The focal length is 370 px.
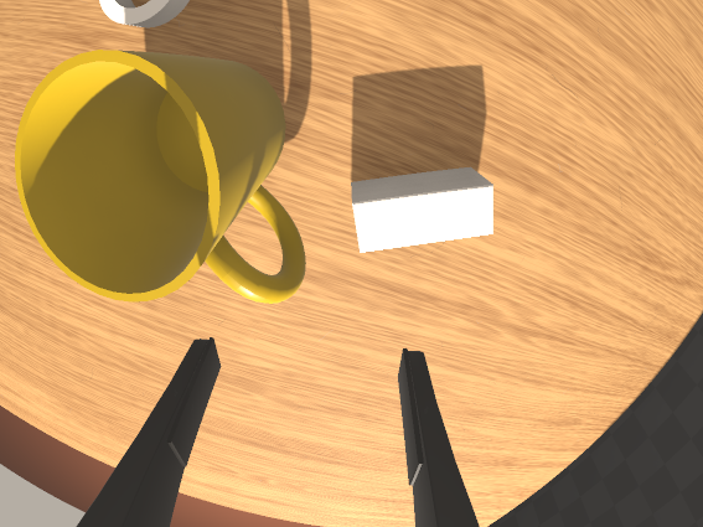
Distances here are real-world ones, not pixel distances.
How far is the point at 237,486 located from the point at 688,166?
0.51 m

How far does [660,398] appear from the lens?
0.954 ft

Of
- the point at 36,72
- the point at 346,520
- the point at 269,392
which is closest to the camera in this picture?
the point at 36,72

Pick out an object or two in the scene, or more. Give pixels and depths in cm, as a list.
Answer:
- block [422,208]: 15.7 cm
- mug [149,174]: 15.6 cm

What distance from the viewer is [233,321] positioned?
0.23 meters

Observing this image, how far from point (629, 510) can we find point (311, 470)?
0.36 m

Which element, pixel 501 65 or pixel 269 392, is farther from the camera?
pixel 269 392

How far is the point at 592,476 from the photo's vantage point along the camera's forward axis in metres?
0.34

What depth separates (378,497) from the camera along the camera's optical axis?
0.35 meters

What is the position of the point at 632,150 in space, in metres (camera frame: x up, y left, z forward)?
(0.069, -0.177, 0.174)

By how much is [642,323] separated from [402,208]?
25.3cm

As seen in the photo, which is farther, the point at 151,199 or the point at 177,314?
the point at 177,314

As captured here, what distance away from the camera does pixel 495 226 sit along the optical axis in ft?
0.65

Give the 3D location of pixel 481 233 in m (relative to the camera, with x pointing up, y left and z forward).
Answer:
(0.014, -0.061, 0.163)

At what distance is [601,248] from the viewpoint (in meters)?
0.21

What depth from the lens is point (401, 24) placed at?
148 millimetres

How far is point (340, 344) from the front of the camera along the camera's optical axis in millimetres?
237

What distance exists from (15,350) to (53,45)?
0.30 meters
